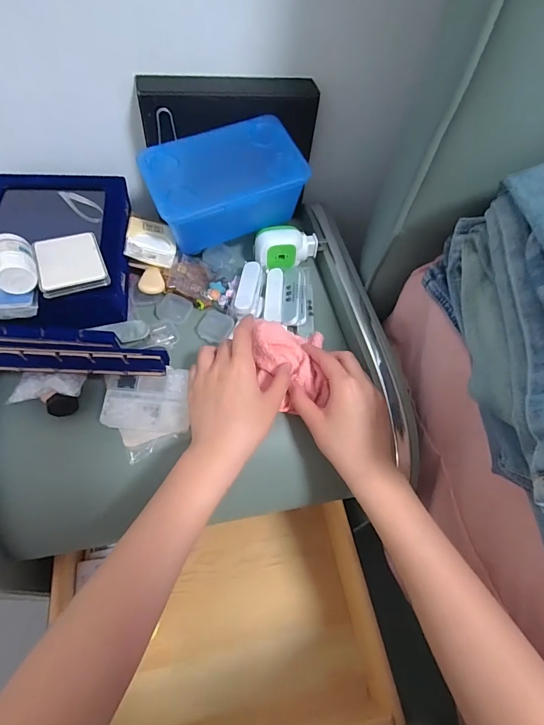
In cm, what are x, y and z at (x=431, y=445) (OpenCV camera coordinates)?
(17.5, 9.1, 41.0)

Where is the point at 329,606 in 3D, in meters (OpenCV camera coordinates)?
(0.071, 0.304, 0.464)

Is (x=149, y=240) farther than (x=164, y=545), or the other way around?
(x=149, y=240)

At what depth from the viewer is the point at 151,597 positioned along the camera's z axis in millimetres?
259

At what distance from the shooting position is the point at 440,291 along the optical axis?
379 millimetres

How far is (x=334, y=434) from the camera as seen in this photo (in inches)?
12.74

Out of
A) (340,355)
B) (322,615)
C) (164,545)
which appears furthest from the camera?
(322,615)

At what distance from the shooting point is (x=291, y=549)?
1.618ft

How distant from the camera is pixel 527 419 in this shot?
0.21 meters

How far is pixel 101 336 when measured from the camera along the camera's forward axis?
0.36 m

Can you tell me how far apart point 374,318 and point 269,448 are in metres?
0.22

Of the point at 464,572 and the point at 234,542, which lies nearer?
the point at 464,572

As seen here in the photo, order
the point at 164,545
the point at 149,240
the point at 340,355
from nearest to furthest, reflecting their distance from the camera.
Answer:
the point at 164,545, the point at 340,355, the point at 149,240

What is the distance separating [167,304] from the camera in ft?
1.44

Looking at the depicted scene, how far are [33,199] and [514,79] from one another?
0.58m

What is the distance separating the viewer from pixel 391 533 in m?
0.30

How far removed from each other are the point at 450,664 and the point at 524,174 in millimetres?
361

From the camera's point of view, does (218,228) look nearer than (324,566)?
Yes

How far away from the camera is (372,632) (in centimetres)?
40.2

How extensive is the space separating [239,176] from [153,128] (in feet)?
0.37

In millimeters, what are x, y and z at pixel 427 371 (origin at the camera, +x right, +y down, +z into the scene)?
(168, 10, 404)

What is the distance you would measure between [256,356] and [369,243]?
214 mm

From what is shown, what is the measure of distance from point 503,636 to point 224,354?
29.8 cm
